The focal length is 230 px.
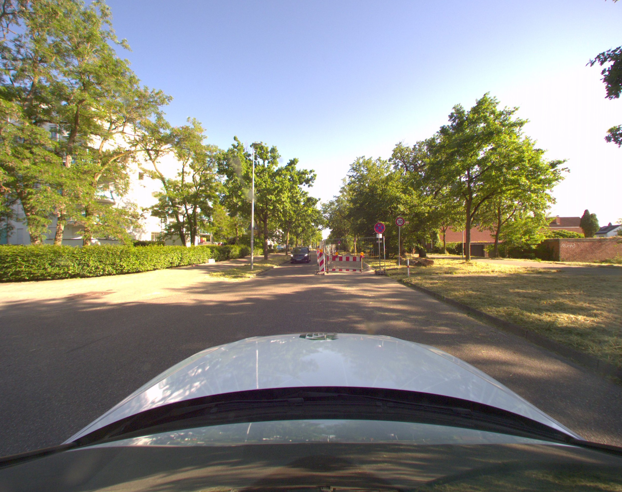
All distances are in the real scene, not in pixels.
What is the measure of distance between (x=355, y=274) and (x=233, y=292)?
22.6 ft

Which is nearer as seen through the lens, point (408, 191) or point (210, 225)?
point (408, 191)

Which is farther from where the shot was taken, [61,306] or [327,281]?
[327,281]

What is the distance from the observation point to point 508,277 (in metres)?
9.44

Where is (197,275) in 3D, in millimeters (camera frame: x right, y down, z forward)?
(-6456, 1687, 12727)

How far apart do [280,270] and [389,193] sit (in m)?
11.2

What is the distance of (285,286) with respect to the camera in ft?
30.1

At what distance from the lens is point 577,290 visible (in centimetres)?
648

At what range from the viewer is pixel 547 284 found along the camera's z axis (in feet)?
25.5

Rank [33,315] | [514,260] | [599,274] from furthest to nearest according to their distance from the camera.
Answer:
[514,260]
[599,274]
[33,315]

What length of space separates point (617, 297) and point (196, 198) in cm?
2770

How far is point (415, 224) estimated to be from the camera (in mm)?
20080

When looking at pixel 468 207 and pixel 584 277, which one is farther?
pixel 468 207

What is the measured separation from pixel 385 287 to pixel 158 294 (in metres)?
8.30

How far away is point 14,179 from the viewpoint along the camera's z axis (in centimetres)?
1232

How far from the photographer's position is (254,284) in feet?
33.8

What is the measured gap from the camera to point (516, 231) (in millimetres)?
25185

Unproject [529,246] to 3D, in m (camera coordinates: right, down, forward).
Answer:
(22.84, 0.22, 24.78)

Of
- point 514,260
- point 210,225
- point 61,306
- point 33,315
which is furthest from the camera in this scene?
point 210,225

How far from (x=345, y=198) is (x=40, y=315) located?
4579 cm

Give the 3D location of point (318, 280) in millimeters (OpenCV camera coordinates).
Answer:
(140, 1610, 10535)

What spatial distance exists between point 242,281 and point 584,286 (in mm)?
12971

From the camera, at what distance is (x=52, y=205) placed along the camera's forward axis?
12495 millimetres
